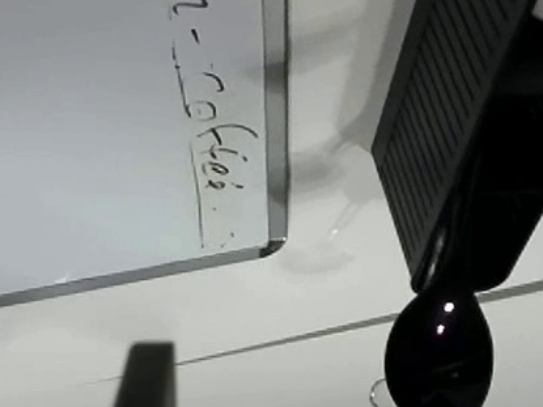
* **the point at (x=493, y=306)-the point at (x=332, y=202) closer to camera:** point at (x=332, y=202)
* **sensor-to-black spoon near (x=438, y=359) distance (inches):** 18.1
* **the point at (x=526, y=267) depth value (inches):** 30.3
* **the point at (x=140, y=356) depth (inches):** 5.8
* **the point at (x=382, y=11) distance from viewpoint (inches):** 20.8
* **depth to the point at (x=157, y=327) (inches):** 28.2
